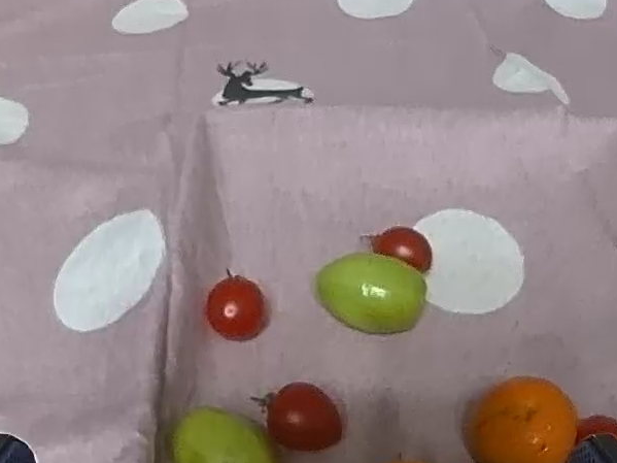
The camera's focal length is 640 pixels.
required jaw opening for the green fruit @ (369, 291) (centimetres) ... 3.5
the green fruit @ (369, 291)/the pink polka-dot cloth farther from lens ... pink polka-dot cloth
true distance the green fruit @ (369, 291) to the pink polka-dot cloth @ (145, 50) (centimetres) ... 31.0
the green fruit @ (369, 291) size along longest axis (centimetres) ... 5.0
